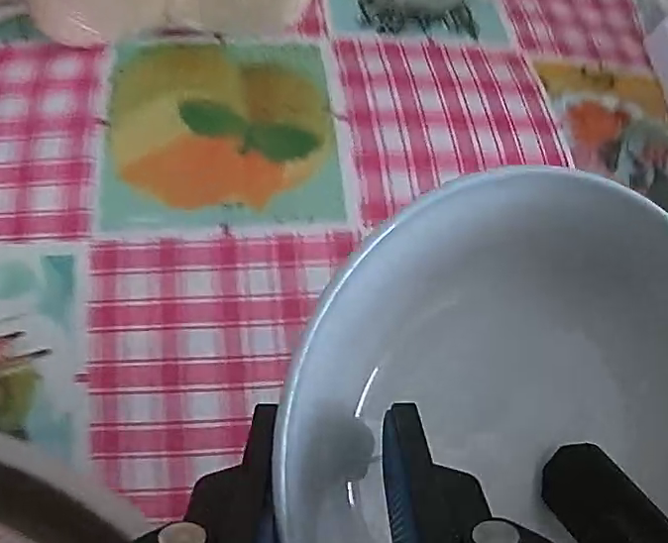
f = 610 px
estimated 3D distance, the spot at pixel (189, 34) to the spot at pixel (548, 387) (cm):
26
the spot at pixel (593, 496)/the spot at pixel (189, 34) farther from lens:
spot at pixel (189, 34)
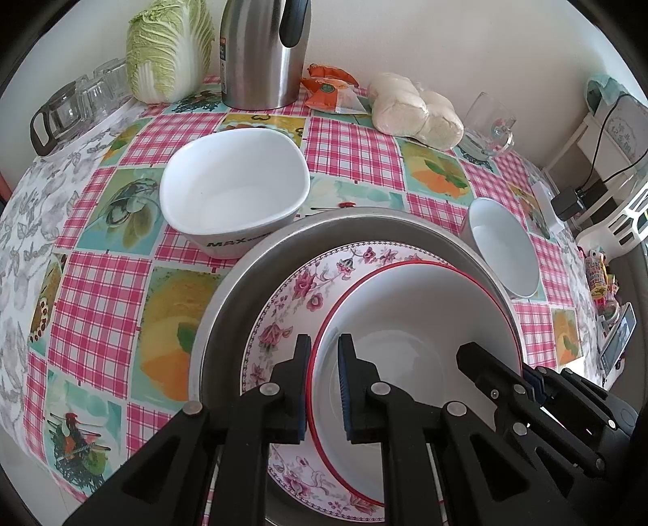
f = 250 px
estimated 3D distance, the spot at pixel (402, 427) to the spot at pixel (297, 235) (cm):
12
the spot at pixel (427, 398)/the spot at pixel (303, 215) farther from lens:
spot at pixel (303, 215)
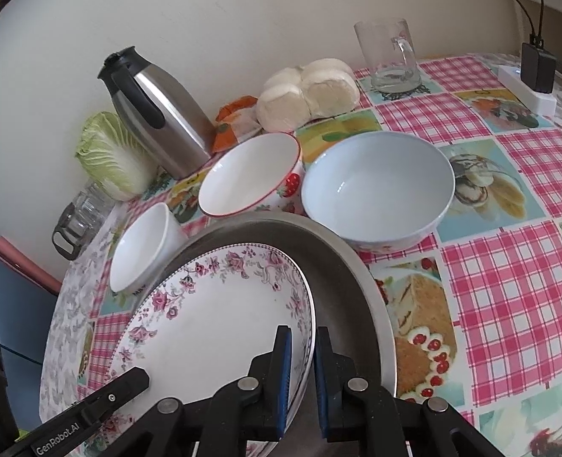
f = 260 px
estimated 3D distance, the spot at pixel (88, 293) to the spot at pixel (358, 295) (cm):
54
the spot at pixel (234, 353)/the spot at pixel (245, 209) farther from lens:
spot at pixel (245, 209)
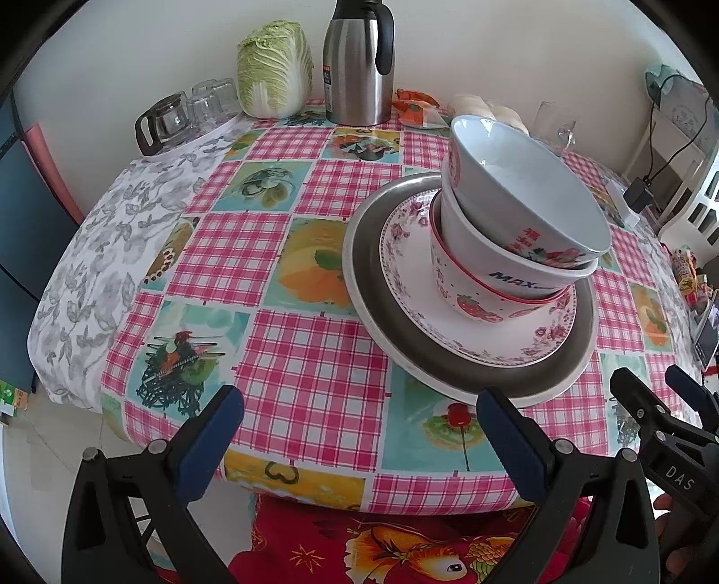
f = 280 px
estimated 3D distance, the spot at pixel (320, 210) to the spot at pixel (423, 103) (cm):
33
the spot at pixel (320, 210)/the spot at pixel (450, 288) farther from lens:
spot at pixel (320, 210)
